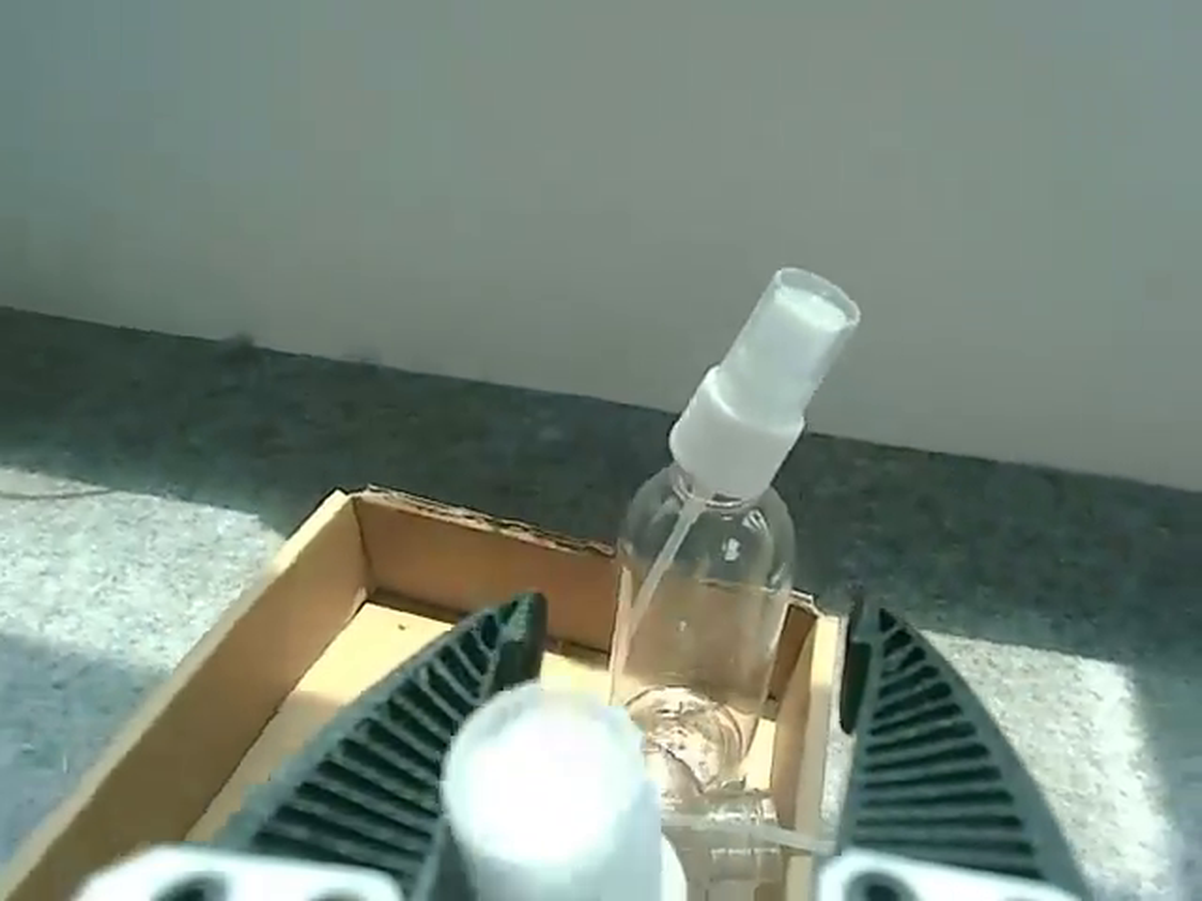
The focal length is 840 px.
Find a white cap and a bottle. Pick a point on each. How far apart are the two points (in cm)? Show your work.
White cap: pixel (740, 423), depth: about 16.3 cm
Bottle: pixel (707, 530), depth: about 18.2 cm
Offset in the image plane: about 2.3 cm
Depth offset = 18.2 - 16.3 = 1.9 cm
Total distance = sqrt(offset in the image plane^2 + depth offset^2) = sqrt(2.3^2 + 1.9^2) = 3.0 cm
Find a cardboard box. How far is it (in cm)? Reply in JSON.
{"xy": [369, 580], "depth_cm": 27.9}
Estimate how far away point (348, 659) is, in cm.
26.1
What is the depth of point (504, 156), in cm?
32.3
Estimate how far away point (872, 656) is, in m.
0.109
